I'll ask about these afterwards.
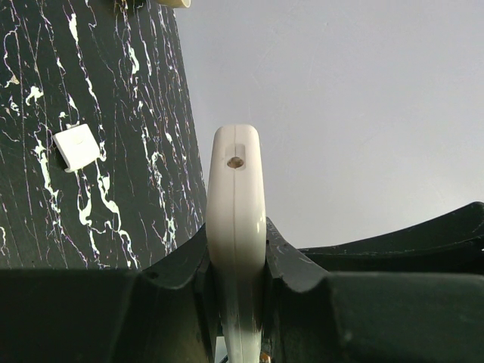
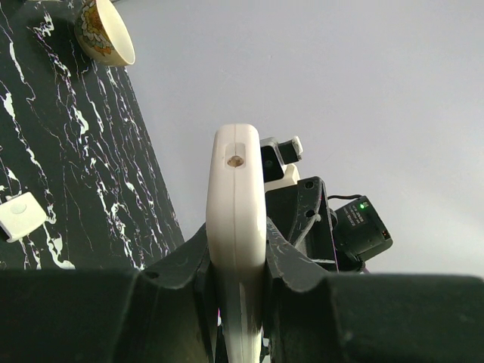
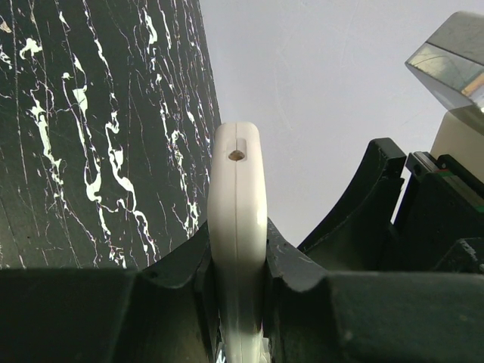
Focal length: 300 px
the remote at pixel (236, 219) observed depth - 78 millimeters
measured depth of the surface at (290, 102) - 682 millimeters
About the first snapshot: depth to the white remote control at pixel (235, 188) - 85 millimeters
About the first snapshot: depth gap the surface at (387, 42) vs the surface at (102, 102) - 345 millimeters
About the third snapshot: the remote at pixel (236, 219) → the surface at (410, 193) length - 115 millimeters
